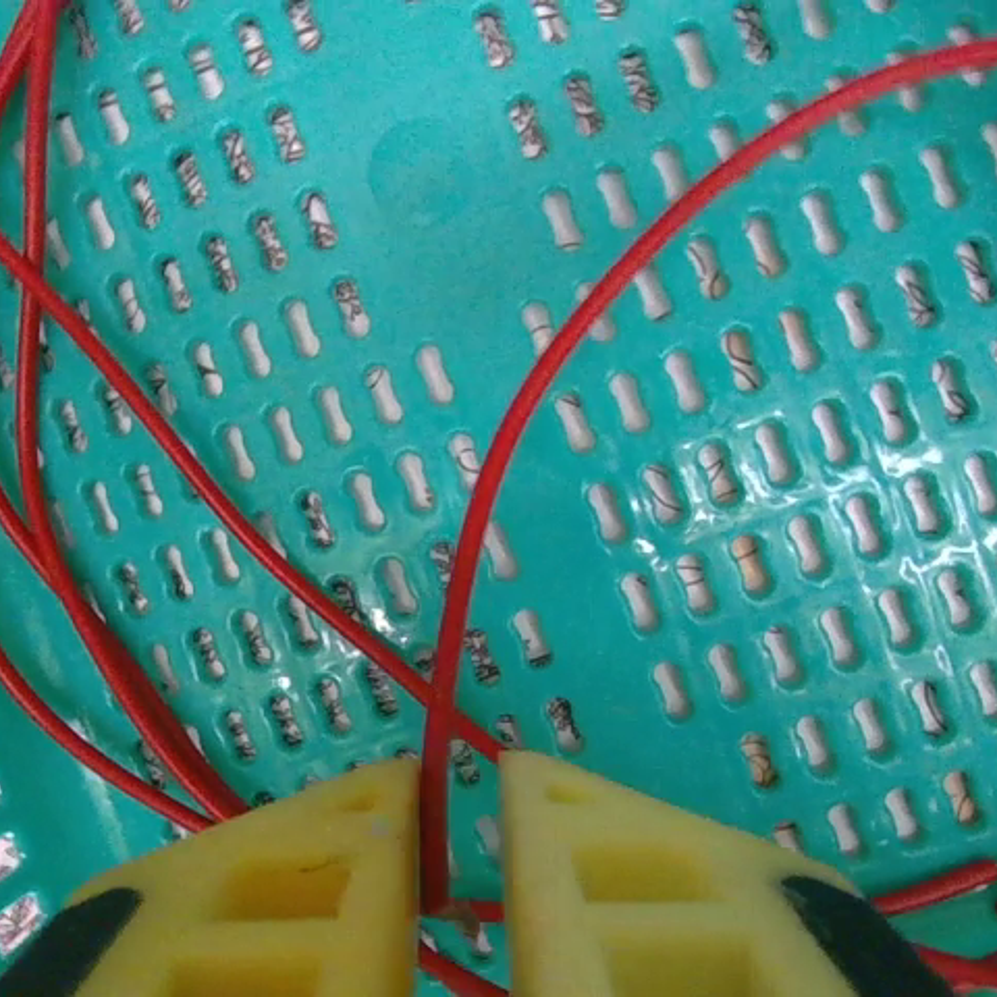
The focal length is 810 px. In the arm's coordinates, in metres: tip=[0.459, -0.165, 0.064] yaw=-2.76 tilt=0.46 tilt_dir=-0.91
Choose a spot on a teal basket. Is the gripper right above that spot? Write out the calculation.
Teal basket: pixel (771, 416)
Spot straight below the gripper: (490, 705)
Error right in the picture ≈ 0.044 m
Error up in the picture ≈ 0.046 m
Picture right, in the arm's axes = (cos(yaw), sin(yaw)) = (cos(-2.76), sin(-2.76)) = (-0.928, -0.372)
Picture up, in the arm's axes = (-sin(yaw), cos(yaw)) = (0.372, -0.928)
Move = error right · picture right + error up · picture up = 0.044 · (-0.928, -0.372) + 0.046 · (0.372, -0.928) = (-0.024, -0.059) m
New position = tip + move = (0.459, -0.165) + (-0.024, -0.059) = (0.435, -0.224) m
Length of the move = √((-0.024)² + (-0.059)²) = 0.064 m
Lined up (within 0.02 m)? 0.064 ≥ 0.02, so no
